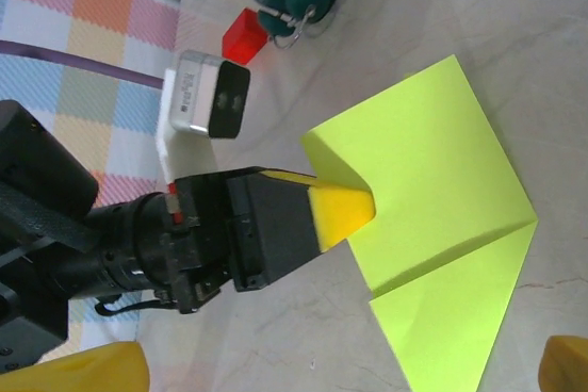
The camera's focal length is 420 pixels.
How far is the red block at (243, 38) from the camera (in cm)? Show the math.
Physical size: about 3.8 cm
Opposite edges: (230, 28), (259, 50)
Size in the image = sqrt((259 - 230)^2 + (50 - 28)^2) = 36 px
Distance = focal length * physical size / size in the image = 420 * 3.8 / 36 = 44.3 cm
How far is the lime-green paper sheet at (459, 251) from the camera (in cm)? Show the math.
Physical size: about 9.2 cm
Opposite edges: (373, 293), (535, 216)
Size in the image = sqrt((535 - 373)^2 + (293 - 216)^2) = 179 px
Distance = focal length * physical size / size in the image = 420 * 9.2 / 179 = 21.6 cm
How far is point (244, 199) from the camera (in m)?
0.218
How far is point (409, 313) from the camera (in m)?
0.223
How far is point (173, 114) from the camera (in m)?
0.215
